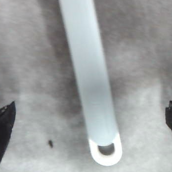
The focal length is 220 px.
the grey handle at (81,49) left/right from fingers: left 0.6 cm
the grey handle at (81,49) offset above or below gripper aim (wrist camera): up 3.4 cm
the grey handle at (81,49) depth along approach from fingertips: 1.0 cm
